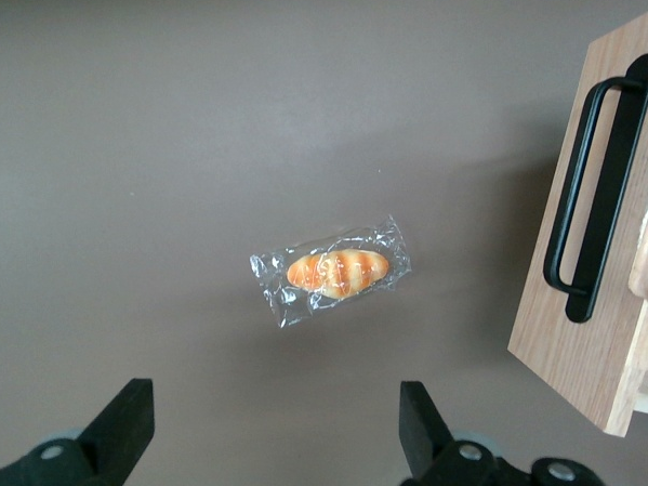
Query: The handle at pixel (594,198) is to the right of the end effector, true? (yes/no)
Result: yes
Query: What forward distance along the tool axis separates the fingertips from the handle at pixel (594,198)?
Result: 0.175 m or so.
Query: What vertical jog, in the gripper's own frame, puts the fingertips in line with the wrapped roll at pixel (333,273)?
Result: The gripper should go 0.058 m down.
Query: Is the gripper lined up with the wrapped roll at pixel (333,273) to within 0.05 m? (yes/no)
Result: no
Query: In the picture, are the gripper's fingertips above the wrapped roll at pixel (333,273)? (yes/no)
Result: No.
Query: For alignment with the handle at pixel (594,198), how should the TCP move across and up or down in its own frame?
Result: It's 0.242 m right and 0.050 m up in the gripper's frame.
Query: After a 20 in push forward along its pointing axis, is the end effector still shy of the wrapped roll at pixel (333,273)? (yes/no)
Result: no
